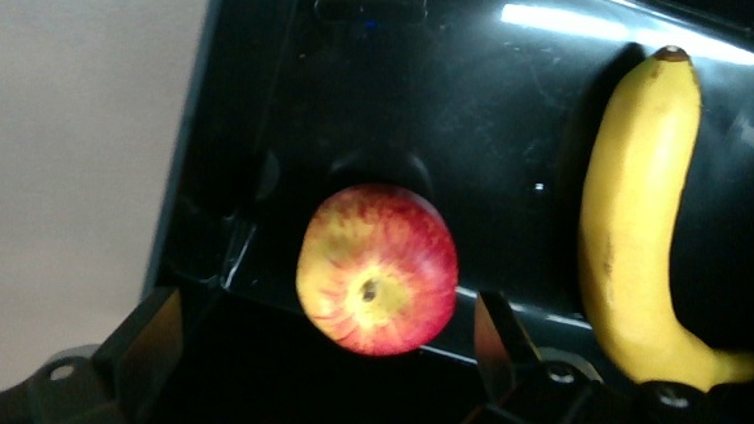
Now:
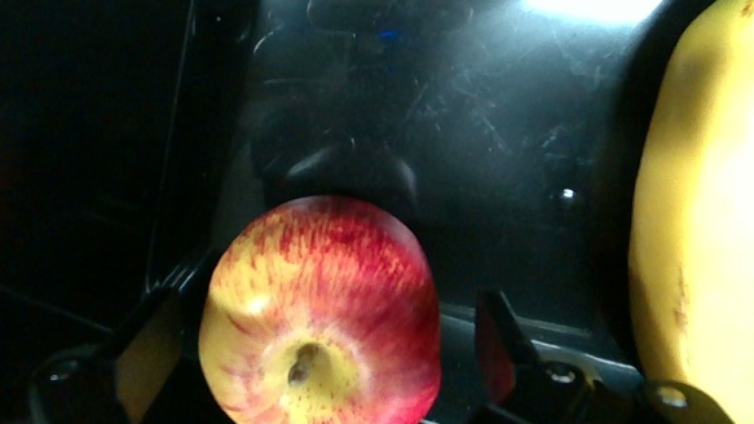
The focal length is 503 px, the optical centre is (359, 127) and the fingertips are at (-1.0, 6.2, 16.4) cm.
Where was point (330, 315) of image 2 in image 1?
[393, 257]
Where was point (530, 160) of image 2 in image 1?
[514, 163]
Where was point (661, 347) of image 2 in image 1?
[594, 286]
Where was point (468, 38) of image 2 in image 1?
[476, 77]
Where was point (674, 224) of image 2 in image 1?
[606, 207]
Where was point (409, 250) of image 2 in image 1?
[438, 218]
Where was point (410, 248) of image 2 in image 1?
[438, 218]
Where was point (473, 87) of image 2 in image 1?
[478, 111]
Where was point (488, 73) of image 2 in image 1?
[488, 101]
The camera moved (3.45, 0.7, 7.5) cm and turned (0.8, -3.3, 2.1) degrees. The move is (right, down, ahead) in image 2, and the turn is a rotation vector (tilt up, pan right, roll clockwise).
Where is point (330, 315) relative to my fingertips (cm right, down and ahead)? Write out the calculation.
Match in image 1: (393, 257)
Lens distortion: small
Without the rotation = (393, 257) rotated by (-0.8, 3.3, -2.1) degrees = (427, 263)
Shift in x = 427 - 330 = 97 px
Pixels from centre = 427 - 359 = 68 px
Depth = (focal length * move right - pixels from centre * move ahead) / shift = (503 * 3.45 - 68 * 7.5) / 97 = (1735.35 - 510) / 97 = 1225.35 / 97 = 12.6 cm
Right of the camera = (x - centre x) * depth / focal length = (330 - 359) * 12.6 / 503 = -0.7 cm
Down from the camera = (y - centre y) * depth / focal length = (315 - 127) * 12.6 / 503 = 4.7 cm
From the fingertips = (right, down, depth) - fingertips = (-0.7, 4.7, 12.6) - (-1.0, 6.2, 16.4) = (0.3, -1.5, -3.8) cm
If I closed now, would that point be between the fingertips? maybe
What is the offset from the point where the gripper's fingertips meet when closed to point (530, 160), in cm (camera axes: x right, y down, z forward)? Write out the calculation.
Match in image 1: (514, 163)
Lens distortion: small
Without the rotation = (514, 163) rotated by (-0.8, 3.3, -2.1) degrees = (548, 164)
Shift in x = 548 - 530 = 18 px
Pixels from centre = 548 - 359 = 189 px
Depth = (focal length * move right - pixels from centre * move ahead) / shift = (503 * 3.45 - 189 * 7.5) / 18 = (1735.35 - 1417.5) / 18 = 317.85 / 18 = 17.7 cm
Right of the camera = (x - centre x) * depth / focal length = (530 - 359) * 17.7 / 503 = 6.0 cm
Down from the camera = (y - centre y) * depth / focal length = (160 - 127) * 17.7 / 503 = 1.2 cm
From the fingertips = (right, down, depth) - fingertips = (6.0, 1.2, 17.7) - (-1.0, 6.2, 16.4) = (7.0, -5.0, 1.3) cm
If I closed now, would that point be between the fingertips? no
